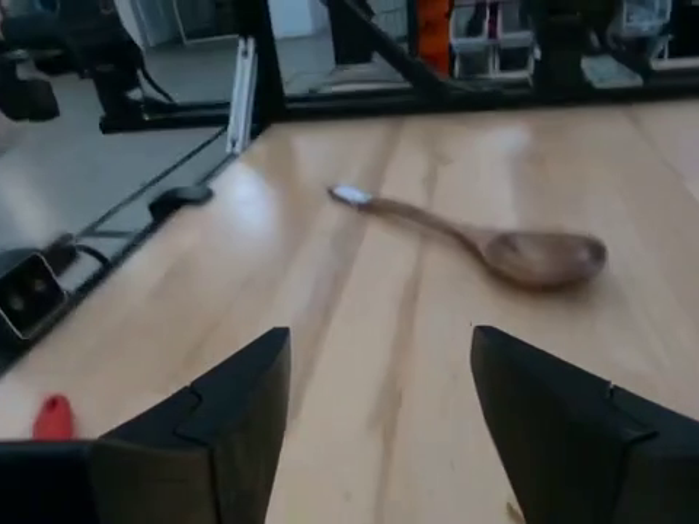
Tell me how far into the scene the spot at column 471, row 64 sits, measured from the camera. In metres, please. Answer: 2.03
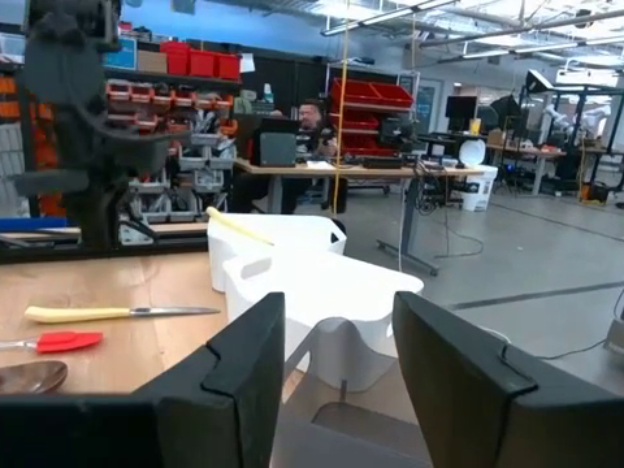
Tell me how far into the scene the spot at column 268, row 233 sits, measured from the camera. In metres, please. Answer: 0.67
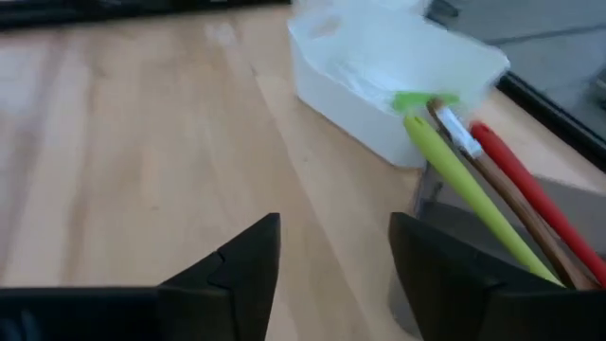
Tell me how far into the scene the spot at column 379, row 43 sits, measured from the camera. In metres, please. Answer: 0.39
